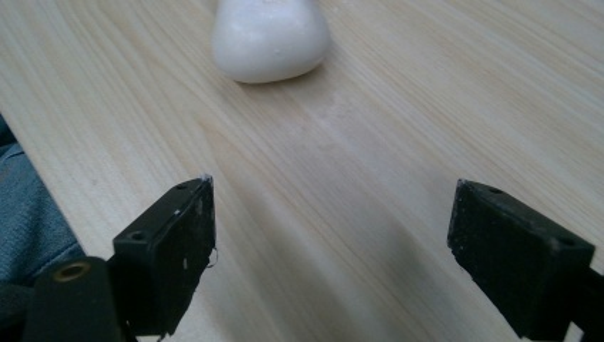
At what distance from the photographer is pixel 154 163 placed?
0.448 feet

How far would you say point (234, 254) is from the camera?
12.2cm

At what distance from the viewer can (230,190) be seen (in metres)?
0.131

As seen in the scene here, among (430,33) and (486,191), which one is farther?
(430,33)

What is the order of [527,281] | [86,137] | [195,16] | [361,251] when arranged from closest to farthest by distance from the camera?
[527,281] → [361,251] → [86,137] → [195,16]

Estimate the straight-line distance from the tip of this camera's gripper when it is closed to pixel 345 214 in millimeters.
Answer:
20

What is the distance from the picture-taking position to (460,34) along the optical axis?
6.17 inches

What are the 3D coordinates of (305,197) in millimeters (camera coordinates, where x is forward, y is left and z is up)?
(130, -2, -11)

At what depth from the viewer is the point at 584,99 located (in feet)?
0.467

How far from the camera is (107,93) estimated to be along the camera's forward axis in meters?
0.150

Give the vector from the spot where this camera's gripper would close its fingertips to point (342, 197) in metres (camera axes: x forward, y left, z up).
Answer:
(0.017, -0.008, -0.005)

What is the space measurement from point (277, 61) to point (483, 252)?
0.103 m

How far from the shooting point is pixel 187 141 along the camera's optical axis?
0.140 metres

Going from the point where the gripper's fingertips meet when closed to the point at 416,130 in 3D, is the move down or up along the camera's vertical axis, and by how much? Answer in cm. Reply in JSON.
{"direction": "up", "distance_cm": 2.5}

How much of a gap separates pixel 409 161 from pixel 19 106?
18.6cm

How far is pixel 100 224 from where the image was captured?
12.8cm

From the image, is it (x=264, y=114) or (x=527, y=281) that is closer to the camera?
(x=527, y=281)

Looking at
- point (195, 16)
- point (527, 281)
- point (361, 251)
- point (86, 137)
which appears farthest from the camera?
point (195, 16)

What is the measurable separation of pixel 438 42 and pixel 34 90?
7.97 inches

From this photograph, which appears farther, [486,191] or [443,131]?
[443,131]

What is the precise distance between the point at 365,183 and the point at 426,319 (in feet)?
0.184

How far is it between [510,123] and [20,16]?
25.8cm

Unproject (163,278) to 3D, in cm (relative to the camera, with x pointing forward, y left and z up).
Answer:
(6.3, 2.8, -2.2)

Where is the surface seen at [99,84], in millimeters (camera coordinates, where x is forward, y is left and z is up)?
(152, 100, 43)

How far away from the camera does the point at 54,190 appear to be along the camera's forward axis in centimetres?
13.4

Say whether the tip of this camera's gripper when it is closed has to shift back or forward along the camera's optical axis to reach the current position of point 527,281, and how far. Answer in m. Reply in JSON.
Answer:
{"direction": "back", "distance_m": 0.046}

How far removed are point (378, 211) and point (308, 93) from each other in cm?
6.4
